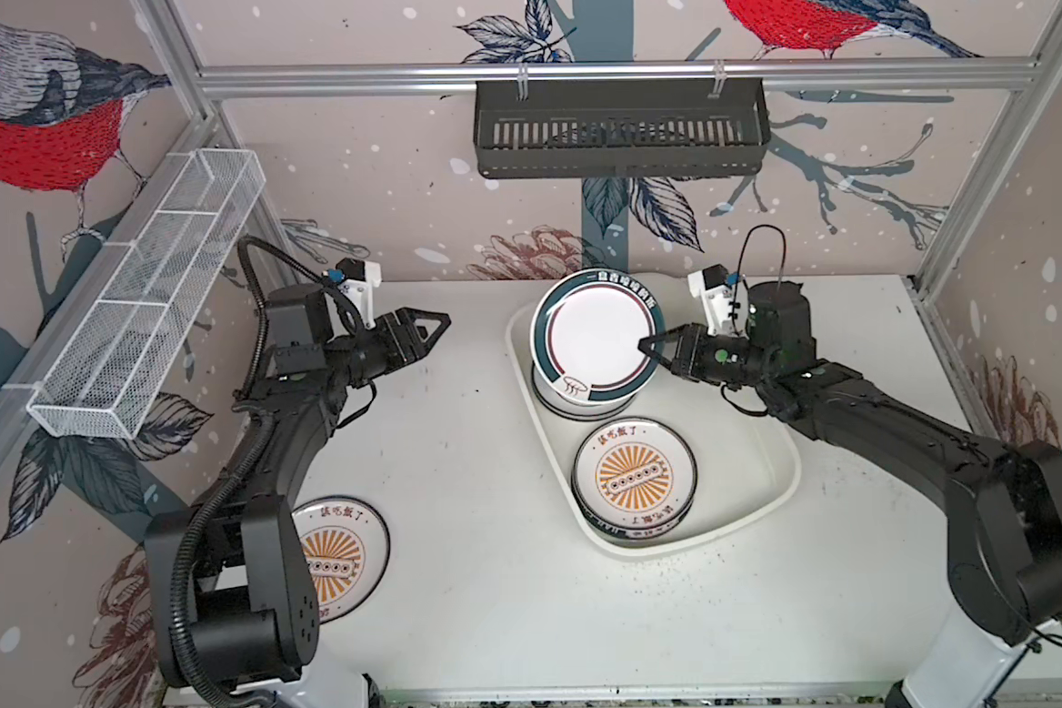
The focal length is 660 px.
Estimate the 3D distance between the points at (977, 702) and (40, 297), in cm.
101.7
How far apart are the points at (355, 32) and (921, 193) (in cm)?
93.4
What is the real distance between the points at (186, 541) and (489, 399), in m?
0.660
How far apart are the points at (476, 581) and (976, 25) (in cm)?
101.4
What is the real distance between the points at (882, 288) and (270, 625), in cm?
112.7
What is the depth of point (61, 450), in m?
0.732
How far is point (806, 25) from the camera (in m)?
0.925
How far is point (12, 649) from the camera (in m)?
0.660
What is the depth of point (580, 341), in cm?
88.6
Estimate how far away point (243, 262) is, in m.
0.694
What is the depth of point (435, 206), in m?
1.145
